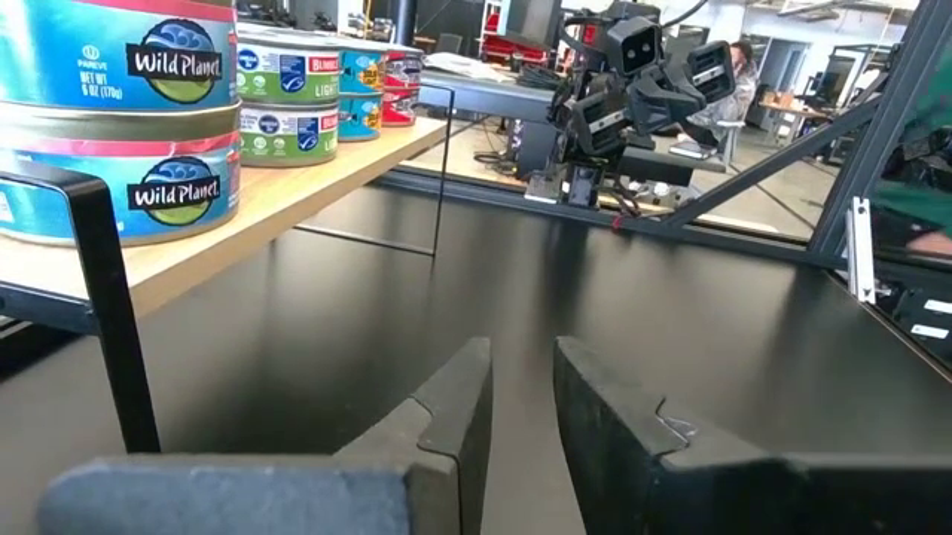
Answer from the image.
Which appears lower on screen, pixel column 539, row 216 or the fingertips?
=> In the image, the fingertips appear lower than pixel column 539, row 216.
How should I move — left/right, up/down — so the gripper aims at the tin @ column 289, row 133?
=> 114 mm left and 38 mm up, roughly.
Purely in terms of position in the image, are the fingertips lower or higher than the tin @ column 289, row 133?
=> In the image, the fingertips appear lower than the tin @ column 289, row 133.
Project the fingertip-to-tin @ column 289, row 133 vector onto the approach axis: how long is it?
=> The tin @ column 289, row 133: 174 mm.
